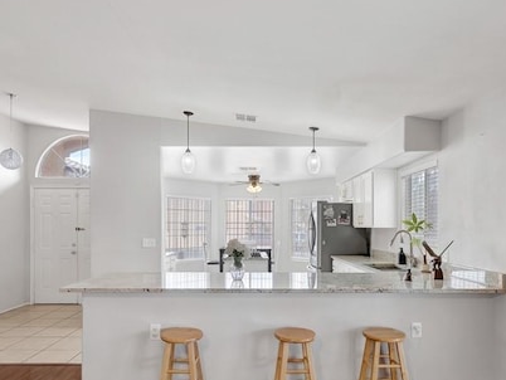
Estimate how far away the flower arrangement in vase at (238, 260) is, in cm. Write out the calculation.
Edges: (229, 240), (242, 277)
Real span ≈ 32.2 cm
Apparent span = sqrt((242 - 229)^2 + (277 - 240)^2) = 39 px
Focal length ≈ 370 px
Distance from the camera = focal length * real span / apparent span = 370 * 32.2 / 39 = 305.5 cm
